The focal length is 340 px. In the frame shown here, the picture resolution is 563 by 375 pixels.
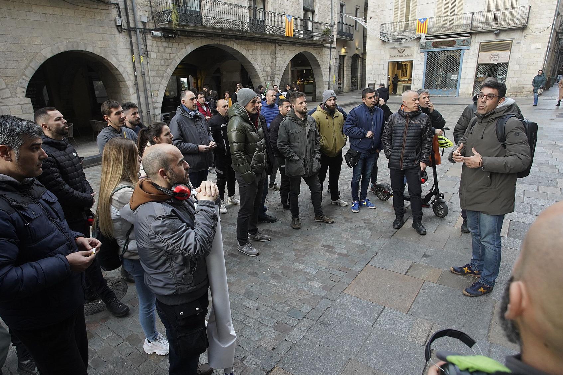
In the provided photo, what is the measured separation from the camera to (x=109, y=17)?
11962 mm

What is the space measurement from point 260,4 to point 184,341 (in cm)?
1962

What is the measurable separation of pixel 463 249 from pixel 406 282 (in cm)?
122

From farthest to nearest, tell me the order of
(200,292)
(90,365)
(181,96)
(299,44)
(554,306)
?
(299,44)
(181,96)
(90,365)
(200,292)
(554,306)

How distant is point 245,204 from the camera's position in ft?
14.7

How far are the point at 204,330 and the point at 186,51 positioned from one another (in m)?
15.0

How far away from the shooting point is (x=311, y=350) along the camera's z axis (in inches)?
111

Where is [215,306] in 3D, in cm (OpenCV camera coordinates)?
(-41, 75, 210)

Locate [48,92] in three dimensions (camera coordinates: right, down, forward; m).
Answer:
(-10.29, -4.20, 14.84)

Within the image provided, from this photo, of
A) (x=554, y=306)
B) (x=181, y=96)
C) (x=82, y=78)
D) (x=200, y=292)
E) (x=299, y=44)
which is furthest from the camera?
(x=299, y=44)

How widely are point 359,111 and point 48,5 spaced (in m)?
10.5

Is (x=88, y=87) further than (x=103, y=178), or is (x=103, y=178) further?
(x=88, y=87)

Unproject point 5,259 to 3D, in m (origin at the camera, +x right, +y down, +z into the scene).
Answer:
(-1.32, 0.34, 1.57)

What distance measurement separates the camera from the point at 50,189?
300cm

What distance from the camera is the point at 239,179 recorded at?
4.45 meters

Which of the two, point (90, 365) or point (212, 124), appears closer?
point (90, 365)

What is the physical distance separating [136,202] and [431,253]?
12.3ft

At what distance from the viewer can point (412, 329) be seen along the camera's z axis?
305cm

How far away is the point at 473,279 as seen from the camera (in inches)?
149

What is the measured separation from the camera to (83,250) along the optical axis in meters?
2.17

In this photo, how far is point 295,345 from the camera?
2.89 meters

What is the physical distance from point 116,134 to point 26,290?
2.97 metres
